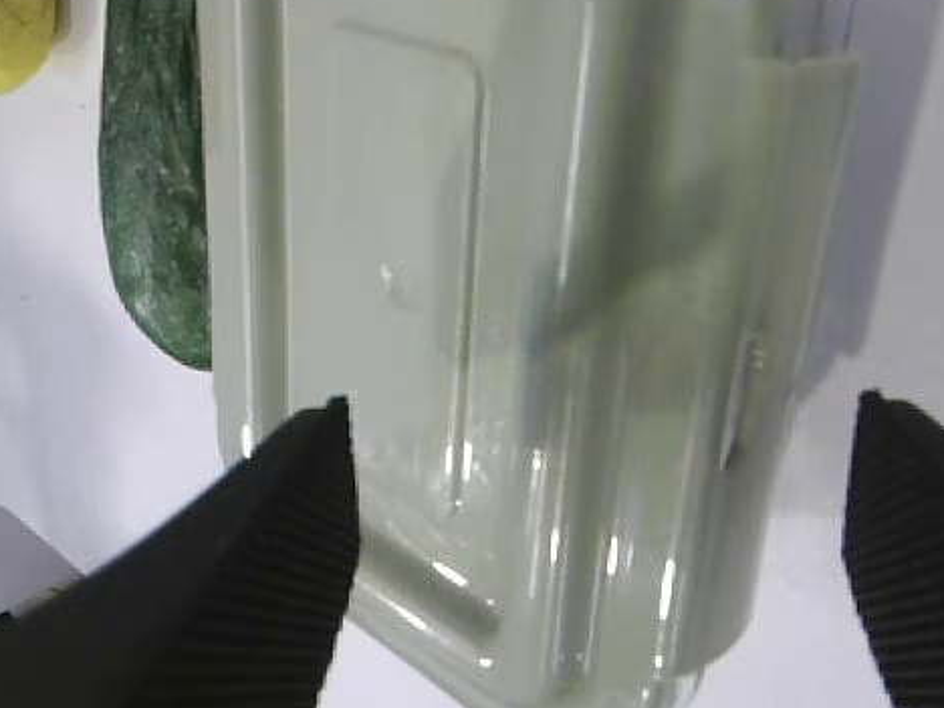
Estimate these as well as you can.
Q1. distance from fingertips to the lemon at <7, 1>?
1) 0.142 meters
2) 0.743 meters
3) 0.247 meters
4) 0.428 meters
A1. 3

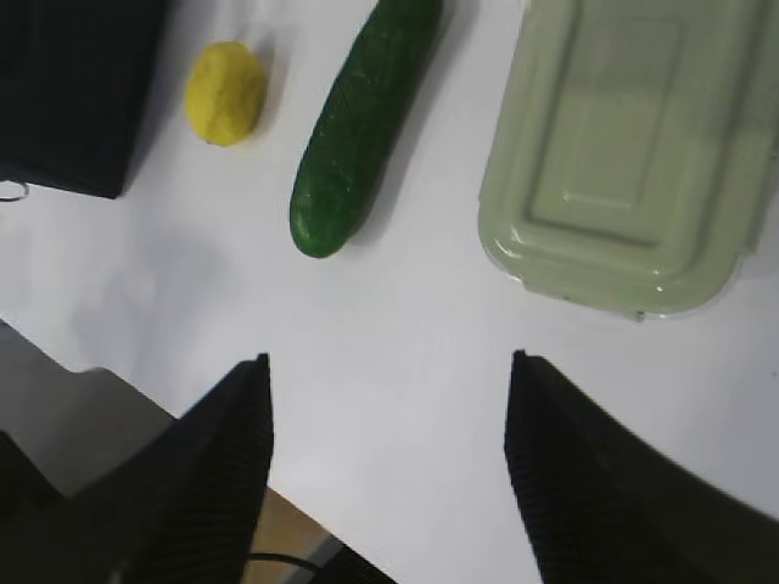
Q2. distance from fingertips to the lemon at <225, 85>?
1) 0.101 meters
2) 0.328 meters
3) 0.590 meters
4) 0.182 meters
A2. 2

